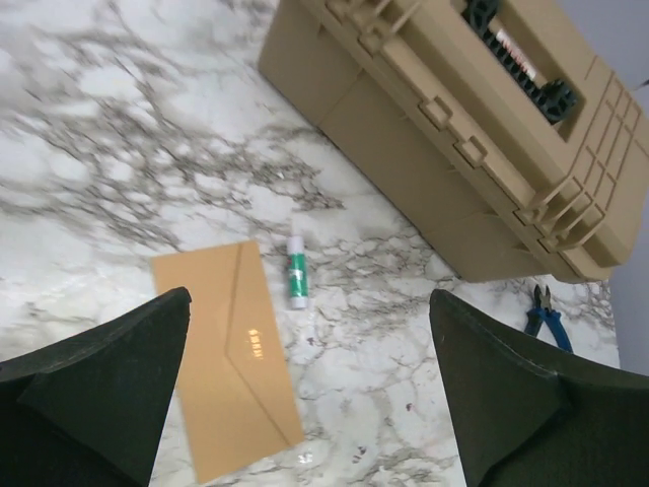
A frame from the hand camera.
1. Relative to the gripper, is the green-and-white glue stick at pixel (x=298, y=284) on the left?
yes
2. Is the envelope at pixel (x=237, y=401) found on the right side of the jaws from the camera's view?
no
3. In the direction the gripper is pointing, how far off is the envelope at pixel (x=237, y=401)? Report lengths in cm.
~5.6 cm
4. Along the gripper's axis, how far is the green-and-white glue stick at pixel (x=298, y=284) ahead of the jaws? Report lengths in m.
~0.172 m
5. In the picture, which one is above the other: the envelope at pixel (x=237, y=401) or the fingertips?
the fingertips
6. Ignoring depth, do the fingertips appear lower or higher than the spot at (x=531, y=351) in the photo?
higher
